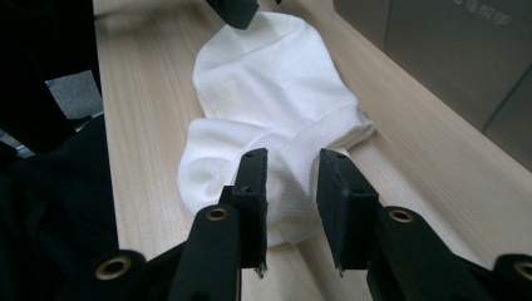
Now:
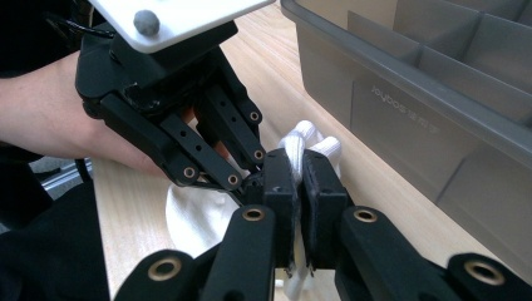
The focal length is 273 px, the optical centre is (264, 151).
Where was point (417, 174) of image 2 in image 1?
[463, 94]
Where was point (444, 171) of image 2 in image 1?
[504, 80]
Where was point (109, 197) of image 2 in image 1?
[119, 118]
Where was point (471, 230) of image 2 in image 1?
[526, 159]
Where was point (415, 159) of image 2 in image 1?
[465, 72]
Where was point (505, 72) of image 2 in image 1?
out of view
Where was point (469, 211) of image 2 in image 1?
[530, 133]
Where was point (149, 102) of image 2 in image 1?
out of view
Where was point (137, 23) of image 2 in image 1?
out of view
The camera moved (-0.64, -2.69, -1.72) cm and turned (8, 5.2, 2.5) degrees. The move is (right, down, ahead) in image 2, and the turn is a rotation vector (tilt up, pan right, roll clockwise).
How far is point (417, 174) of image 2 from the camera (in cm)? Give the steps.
In image 1: (463, 94)
Lens distortion: small
With the camera's turn undone = (463, 94) rotated by (-8, -5.2, -2.5) degrees = (422, 128)
Disparity in y = 128 - 174 = -46 px
Pixels from centre = 128 - 151 = -23 px
Depth = (focal length · move down - pixels from centre · move ahead) / disparity = (273 · (-2.69) - (-23) · (-1.72)) / (-46) = (-734.37 - 39.56) / (-46) = -773.93 / (-46) = 16.8 cm
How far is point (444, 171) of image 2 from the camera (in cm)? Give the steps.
In image 1: (504, 80)
Lens distortion: small
With the camera's turn undone = (504, 80) rotated by (-8, -5.2, -2.5) degrees = (456, 114)
Disparity in y = 114 - 171 = -57 px
Pixels from centre = 114 - 151 = -37 px
Depth = (focal length · move down - pixels from centre · move ahead) / disparity = (273 · (-2.69) - (-37) · (-1.72)) / (-57) = (-734.37 - 63.64) / (-57) = -798.01 / (-57) = 14.0 cm
